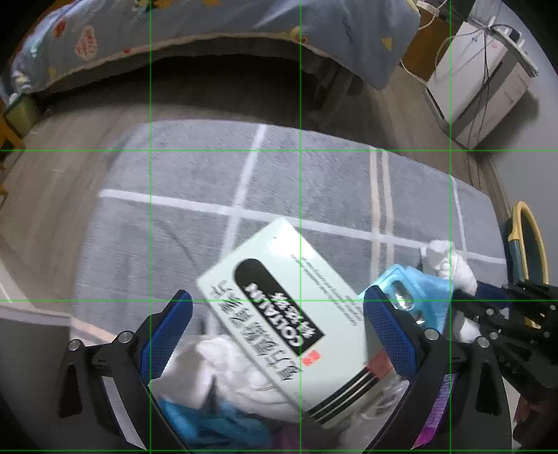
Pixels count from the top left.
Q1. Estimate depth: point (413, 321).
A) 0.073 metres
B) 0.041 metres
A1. A

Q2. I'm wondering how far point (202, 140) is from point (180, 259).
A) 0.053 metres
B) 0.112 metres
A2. B

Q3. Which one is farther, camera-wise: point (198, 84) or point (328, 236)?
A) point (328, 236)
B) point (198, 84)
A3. B

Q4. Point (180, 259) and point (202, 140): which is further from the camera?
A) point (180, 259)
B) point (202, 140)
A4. B

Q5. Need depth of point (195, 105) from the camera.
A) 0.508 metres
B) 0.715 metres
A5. A

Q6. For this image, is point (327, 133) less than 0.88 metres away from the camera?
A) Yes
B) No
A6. A

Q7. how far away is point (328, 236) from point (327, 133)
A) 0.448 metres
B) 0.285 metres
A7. A

